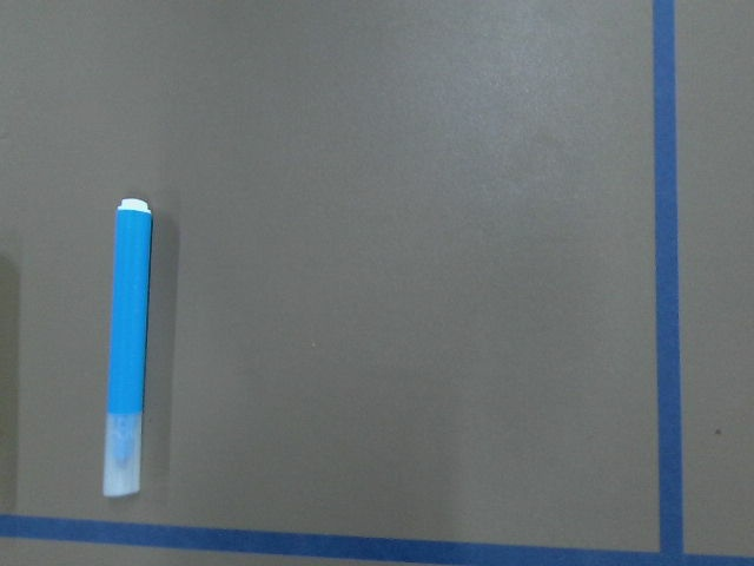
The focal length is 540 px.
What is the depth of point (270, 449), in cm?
25.3
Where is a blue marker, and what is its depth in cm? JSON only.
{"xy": [132, 217], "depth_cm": 25.5}
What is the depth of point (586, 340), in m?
0.25
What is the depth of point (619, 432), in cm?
24.4
